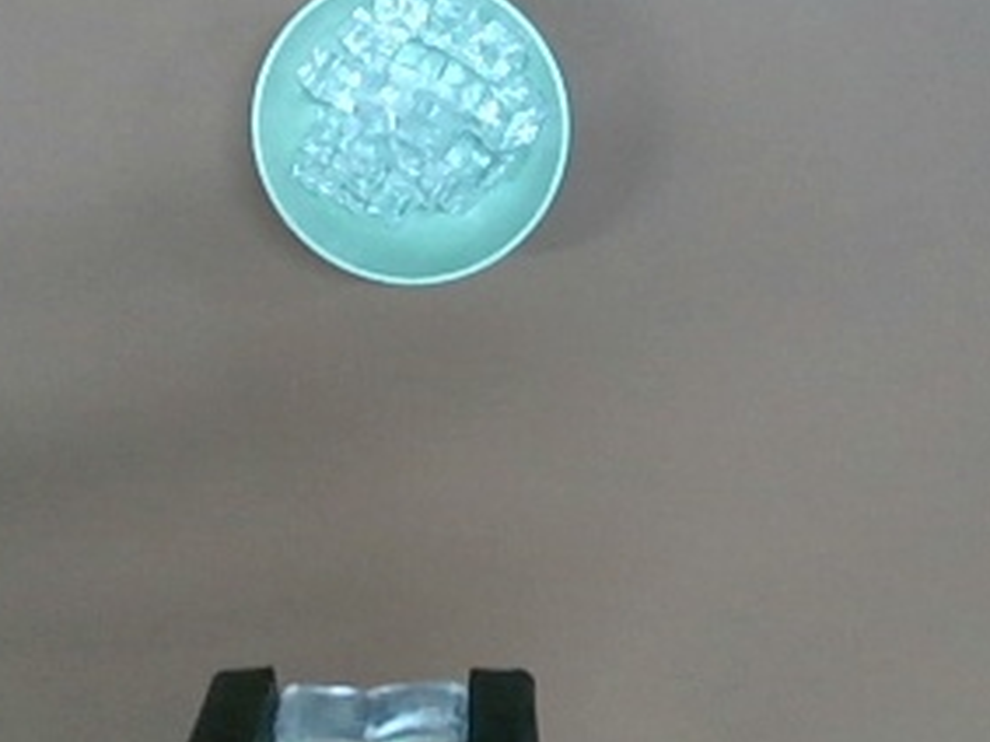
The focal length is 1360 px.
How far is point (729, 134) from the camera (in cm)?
61.6
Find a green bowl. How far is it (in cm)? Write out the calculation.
Location: (432, 246)
Edge pixels: (253, 126), (568, 126)
Span in pixels = 568 − 253 = 315 px
True span ≈ 13.6 cm
Distance from the camera = focal length × true span / span in pixels = 1360 × 13.6 / 315 = 58.7 cm
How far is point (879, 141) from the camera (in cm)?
61.3
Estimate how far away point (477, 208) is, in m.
0.604
